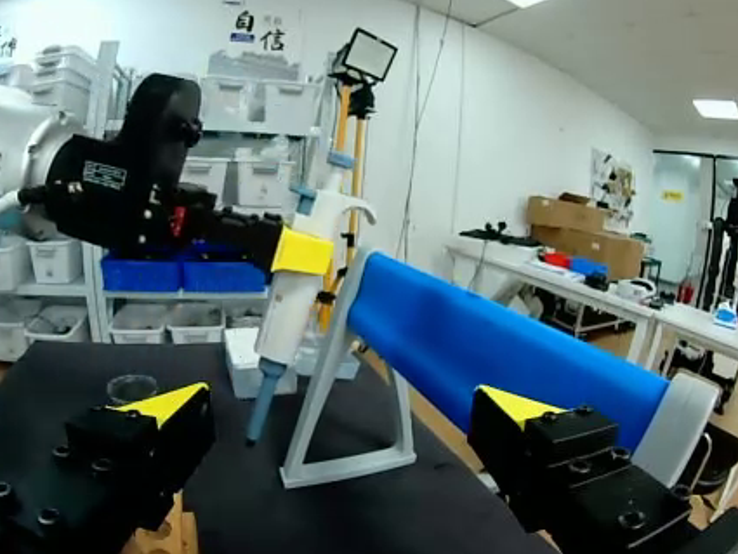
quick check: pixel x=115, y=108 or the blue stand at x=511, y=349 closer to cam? The blue stand at x=511, y=349.
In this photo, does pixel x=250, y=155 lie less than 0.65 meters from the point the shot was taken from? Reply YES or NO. NO.
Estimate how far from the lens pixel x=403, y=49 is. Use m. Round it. 2.3 meters.
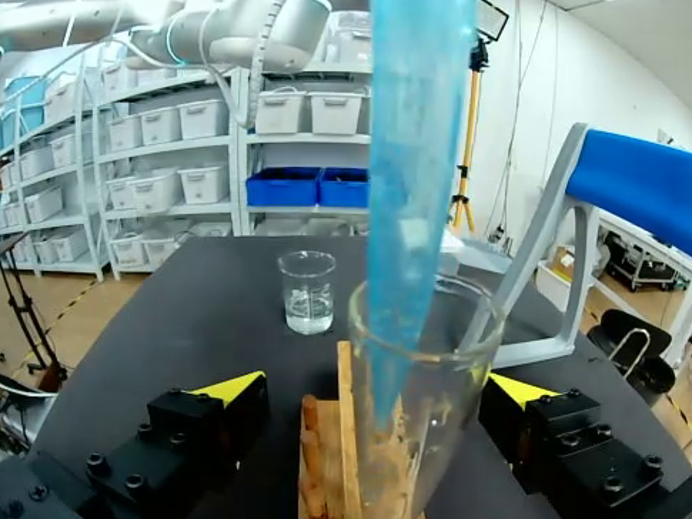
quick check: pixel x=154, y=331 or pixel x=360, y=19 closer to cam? Pixel x=154, y=331.
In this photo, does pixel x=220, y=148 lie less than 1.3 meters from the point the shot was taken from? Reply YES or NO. NO.
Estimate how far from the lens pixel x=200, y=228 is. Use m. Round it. 2.0 meters.
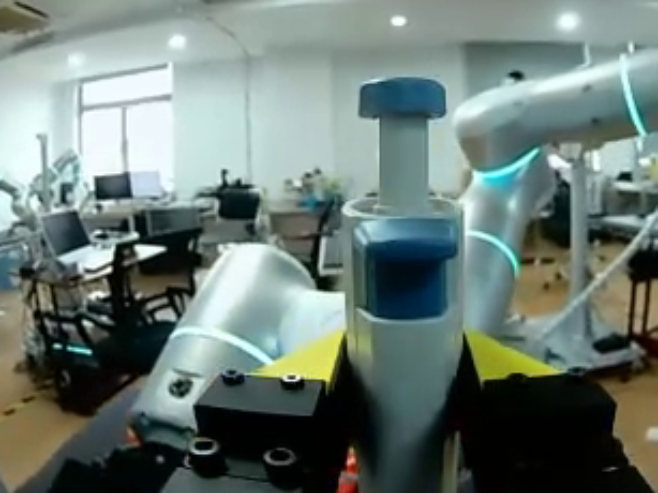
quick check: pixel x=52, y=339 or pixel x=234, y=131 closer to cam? Pixel x=52, y=339.
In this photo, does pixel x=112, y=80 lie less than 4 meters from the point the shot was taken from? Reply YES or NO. NO.
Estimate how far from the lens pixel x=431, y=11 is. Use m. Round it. 3.8 meters.
